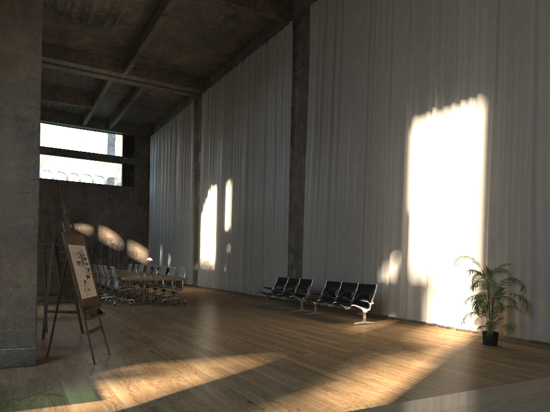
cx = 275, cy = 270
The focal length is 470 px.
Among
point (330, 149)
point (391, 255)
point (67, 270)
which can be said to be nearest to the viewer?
point (67, 270)

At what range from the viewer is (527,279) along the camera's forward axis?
7.85 meters

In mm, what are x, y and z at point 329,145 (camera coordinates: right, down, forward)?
(1462, -3346, 12656)

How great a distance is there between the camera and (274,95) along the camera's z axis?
15.4 metres

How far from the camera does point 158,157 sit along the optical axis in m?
27.0

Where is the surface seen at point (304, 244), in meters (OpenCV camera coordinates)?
(0.86, -0.74, 13.69)

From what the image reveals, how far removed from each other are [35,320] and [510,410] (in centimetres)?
483

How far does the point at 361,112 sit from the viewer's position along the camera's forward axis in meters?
11.6

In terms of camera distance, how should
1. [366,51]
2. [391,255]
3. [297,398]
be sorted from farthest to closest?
[366,51]
[391,255]
[297,398]

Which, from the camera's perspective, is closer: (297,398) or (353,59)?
(297,398)

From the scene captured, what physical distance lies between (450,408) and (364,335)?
531 cm

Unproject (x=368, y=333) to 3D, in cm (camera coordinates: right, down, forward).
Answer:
(168, 116, 848)

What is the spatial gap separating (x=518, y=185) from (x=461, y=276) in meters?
1.93

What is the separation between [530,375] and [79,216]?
2660cm

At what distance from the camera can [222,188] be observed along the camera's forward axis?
18.9 metres

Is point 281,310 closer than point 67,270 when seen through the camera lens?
No

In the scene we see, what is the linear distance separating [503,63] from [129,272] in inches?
502

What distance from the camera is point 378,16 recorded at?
11.1 meters

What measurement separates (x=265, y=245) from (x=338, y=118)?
16.6 ft

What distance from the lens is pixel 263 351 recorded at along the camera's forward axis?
259 inches

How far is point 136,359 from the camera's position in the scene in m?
5.84

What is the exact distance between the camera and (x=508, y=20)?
8.23m

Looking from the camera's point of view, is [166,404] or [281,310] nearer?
[166,404]
